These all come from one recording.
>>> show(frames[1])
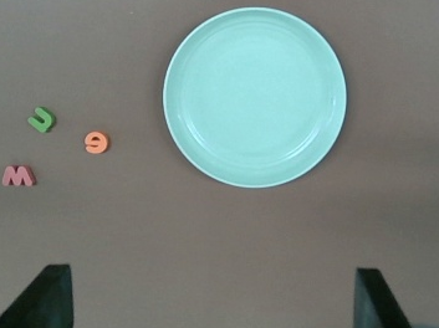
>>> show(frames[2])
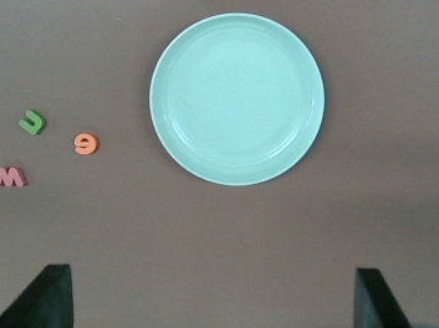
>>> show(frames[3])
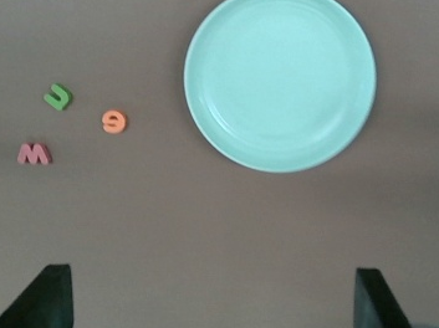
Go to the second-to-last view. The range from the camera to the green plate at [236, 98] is 0.57 meters.
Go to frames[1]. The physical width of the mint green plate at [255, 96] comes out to 0.20 meters.
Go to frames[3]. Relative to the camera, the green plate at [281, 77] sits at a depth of 0.52 meters.
